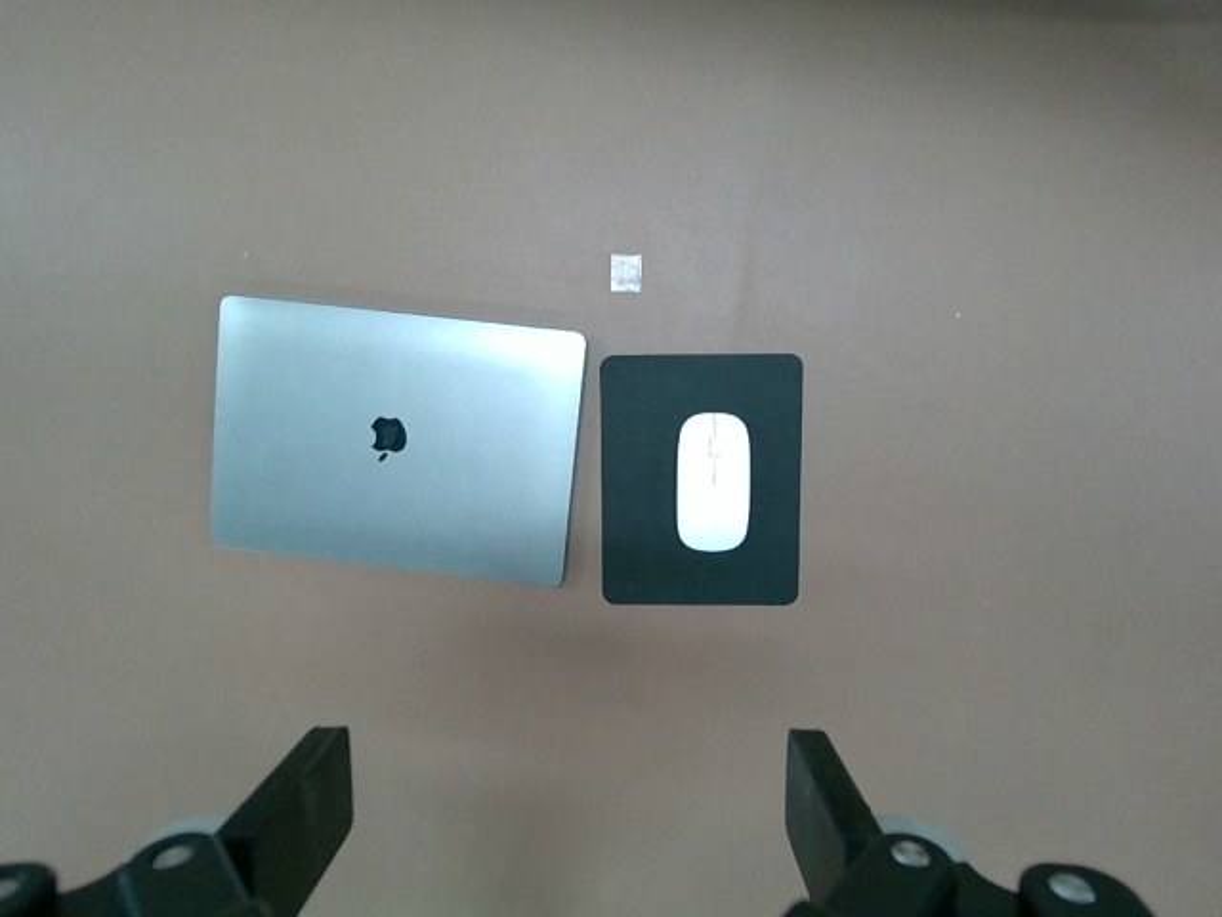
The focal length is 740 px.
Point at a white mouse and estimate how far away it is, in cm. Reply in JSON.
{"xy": [715, 444], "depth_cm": 60.5}
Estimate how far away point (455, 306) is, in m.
0.604
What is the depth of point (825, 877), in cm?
12.2
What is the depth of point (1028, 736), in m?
0.620
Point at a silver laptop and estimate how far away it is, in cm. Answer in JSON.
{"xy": [384, 438], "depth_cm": 60.8}
